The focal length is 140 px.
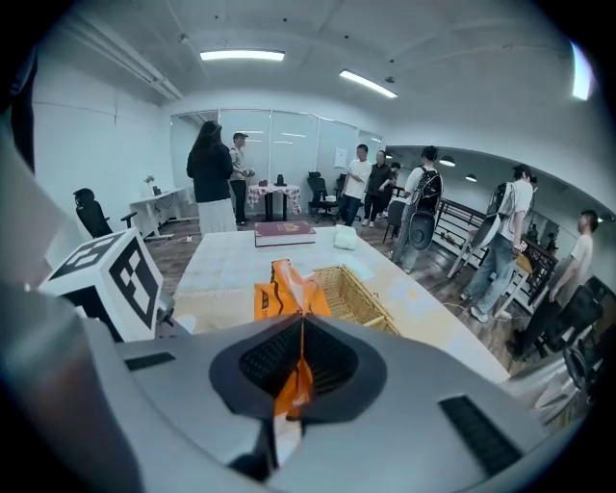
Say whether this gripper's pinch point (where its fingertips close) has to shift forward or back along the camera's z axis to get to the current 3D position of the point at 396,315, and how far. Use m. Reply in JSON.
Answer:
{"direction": "forward", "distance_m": 0.233}

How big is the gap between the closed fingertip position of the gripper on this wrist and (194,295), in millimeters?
392

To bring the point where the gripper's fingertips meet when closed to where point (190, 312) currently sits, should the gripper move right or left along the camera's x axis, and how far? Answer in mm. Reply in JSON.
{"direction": "left", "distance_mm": 284}

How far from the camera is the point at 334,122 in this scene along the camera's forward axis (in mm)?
3022

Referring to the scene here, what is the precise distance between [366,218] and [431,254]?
5.452 ft

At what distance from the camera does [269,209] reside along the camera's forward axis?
9.432 feet

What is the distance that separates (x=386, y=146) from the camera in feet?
11.972

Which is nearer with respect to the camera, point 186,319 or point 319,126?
point 186,319

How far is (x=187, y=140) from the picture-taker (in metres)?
2.220

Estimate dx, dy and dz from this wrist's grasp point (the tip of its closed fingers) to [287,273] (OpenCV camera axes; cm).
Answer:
(-1.2, -2.2, 3.7)

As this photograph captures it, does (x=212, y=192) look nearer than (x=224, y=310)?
No

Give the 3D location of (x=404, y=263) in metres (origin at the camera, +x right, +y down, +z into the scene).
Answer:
(1.334, 0.269, 1.751)

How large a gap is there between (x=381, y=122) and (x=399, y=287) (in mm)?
5100

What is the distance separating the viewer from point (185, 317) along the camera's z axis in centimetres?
27.2

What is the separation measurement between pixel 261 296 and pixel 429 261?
9.251 ft

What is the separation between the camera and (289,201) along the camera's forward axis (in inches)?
124.19

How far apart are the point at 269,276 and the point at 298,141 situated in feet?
11.668

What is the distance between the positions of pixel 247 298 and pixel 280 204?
9.731ft

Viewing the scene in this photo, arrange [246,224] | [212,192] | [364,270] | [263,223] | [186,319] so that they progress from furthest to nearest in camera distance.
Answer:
1. [246,224]
2. [212,192]
3. [263,223]
4. [364,270]
5. [186,319]

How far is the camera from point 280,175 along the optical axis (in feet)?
9.429

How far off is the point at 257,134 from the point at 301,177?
4.631ft

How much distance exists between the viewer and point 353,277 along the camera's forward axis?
342mm

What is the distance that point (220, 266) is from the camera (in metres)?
0.459

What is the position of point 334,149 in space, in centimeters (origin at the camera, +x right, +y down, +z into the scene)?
(72.1, -241.3, 333.3)

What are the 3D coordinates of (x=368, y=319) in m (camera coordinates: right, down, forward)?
(0.134, 0.165, 0.283)

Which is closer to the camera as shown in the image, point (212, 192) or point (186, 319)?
point (186, 319)

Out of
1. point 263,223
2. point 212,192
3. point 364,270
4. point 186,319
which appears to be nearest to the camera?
point 186,319
